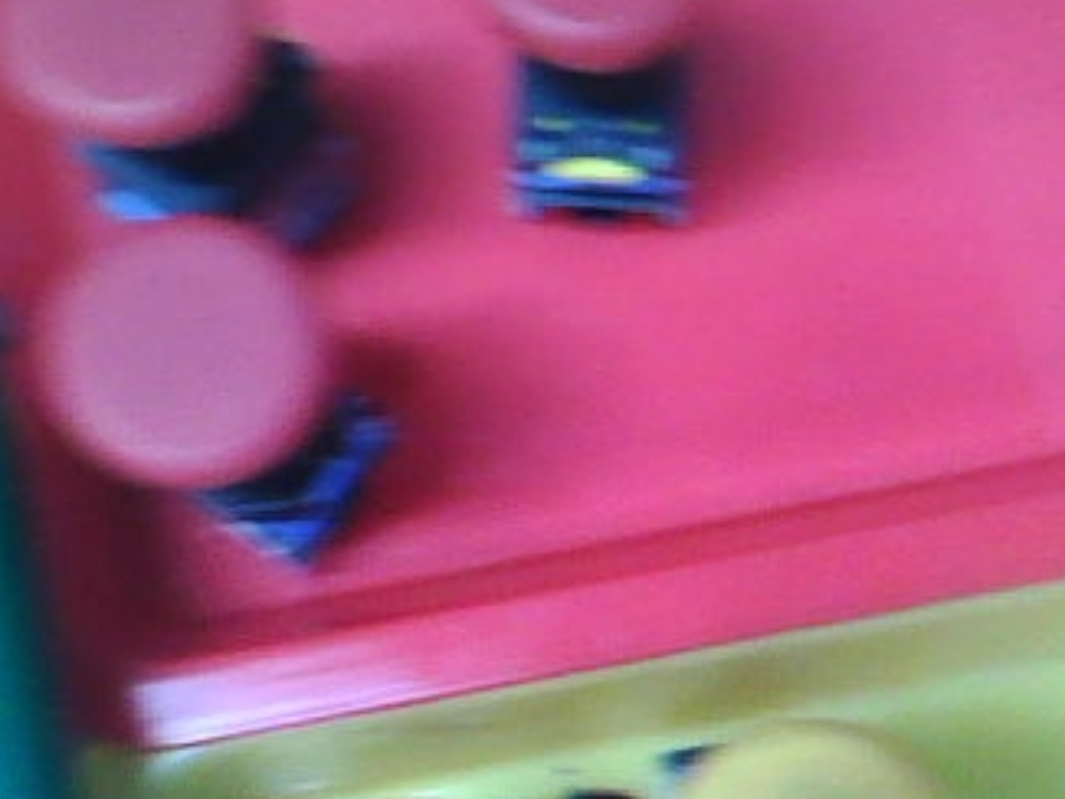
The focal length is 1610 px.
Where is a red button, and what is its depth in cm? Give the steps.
Position in the image: (181, 355)
Edge pixels: (58, 428), (306, 295)
Size in the image = √((306 - 58)² + (428 - 295)²) = 281 px
True size ≈ 3.8 cm
Depth = focal length · true size / size in the image = 1610 · 3.8 / 281 = 21.8 cm
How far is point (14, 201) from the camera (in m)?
0.287
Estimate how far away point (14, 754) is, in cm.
22.0
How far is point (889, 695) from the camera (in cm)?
28.1
